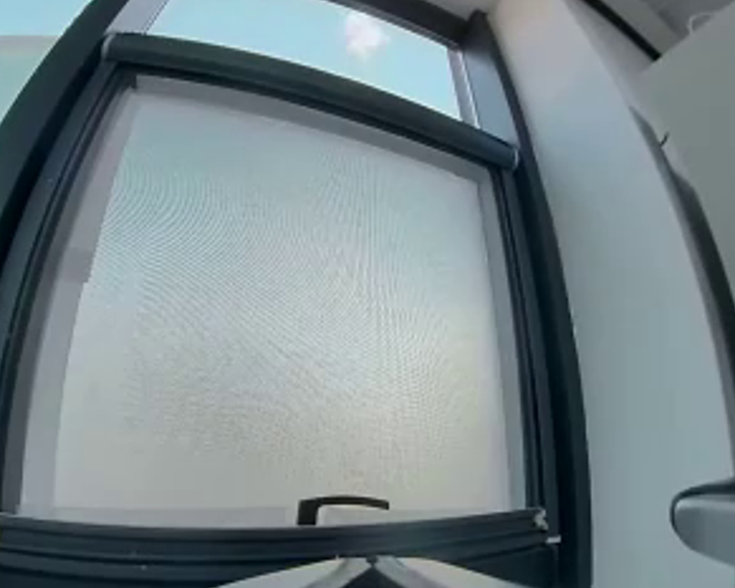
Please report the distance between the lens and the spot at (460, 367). 0.678 m or so.
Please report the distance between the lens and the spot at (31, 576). 0.258 m or so.
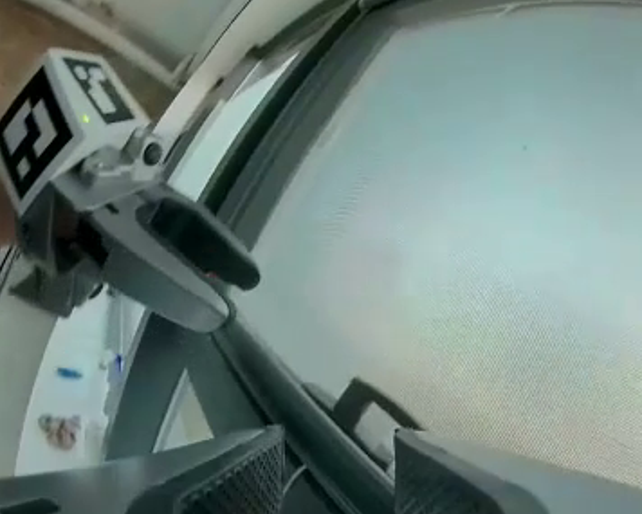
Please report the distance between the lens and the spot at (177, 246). 0.209 m or so.
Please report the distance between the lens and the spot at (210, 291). 0.145 m or so.
